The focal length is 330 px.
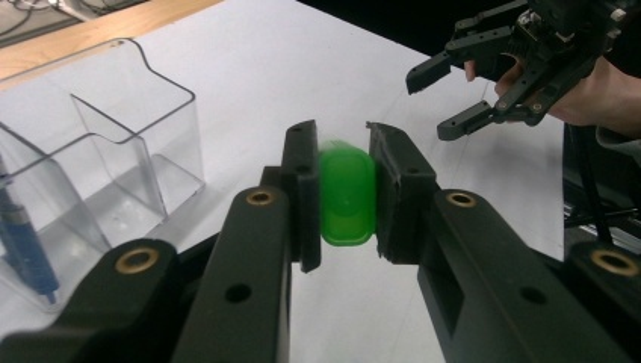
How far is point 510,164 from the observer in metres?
0.35

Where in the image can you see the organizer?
[114, 136]

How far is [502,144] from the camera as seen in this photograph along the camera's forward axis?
374 mm

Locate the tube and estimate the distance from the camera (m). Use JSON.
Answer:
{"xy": [348, 197], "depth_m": 0.102}

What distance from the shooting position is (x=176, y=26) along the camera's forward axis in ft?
1.36

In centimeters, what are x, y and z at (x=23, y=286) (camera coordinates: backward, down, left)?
(-17.9, 5.7, 16.3)

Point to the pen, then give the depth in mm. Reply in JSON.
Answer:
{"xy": [26, 242], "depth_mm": 152}

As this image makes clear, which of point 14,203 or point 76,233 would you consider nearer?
point 14,203

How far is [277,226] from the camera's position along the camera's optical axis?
0.07m

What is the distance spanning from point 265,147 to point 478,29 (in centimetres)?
20.8

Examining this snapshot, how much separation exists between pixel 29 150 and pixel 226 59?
10.82 inches

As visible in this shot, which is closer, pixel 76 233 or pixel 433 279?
pixel 433 279

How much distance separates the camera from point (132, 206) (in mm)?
199

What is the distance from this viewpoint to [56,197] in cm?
14.9

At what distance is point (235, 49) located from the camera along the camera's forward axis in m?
0.40

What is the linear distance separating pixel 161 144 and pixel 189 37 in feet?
0.89

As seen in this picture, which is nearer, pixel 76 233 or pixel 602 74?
pixel 76 233

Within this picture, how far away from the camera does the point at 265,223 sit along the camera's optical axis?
7.2cm

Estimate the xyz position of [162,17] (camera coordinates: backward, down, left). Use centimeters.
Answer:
(-46.3, -23.4, 22.5)
